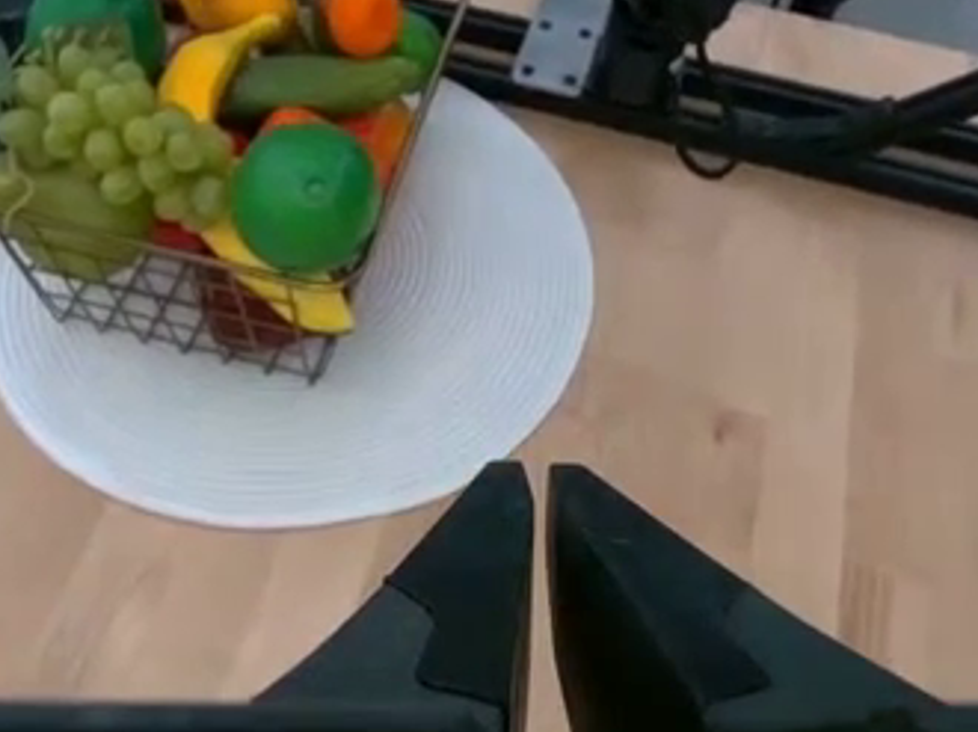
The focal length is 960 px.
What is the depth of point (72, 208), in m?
0.464
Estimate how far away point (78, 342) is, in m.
0.551
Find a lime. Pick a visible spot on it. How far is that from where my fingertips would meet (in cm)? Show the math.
Where the fingertips would meet: at (535, 515), depth ~ 11.0 cm
Lime: at (303, 194), depth ~ 40.7 cm
Forward = object depth - fingertip depth = 40.7 - 11.0 = 29.7 cm
Right of the fingertips ~ -7.0 cm
Down from the fingertips ~ -8.4 cm
Straight-line distance = sqrt(forward**2 + right**2 + down**2) = sqrt(29.7**2 + (-7.0)**2 + (-8.4)**2) = 31.6 cm
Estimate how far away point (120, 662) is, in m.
0.453
